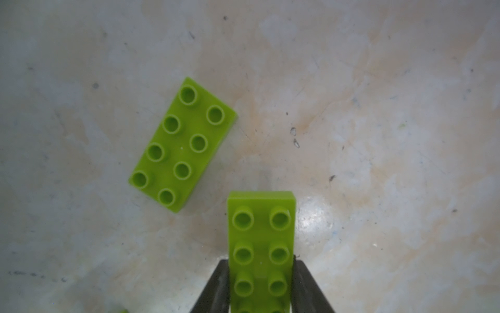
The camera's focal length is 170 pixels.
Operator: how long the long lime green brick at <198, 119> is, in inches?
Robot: 2.3 inches
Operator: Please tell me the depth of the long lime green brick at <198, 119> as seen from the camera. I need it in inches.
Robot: 3.5 inches
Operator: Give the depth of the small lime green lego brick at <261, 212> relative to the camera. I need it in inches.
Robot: 2.9 inches
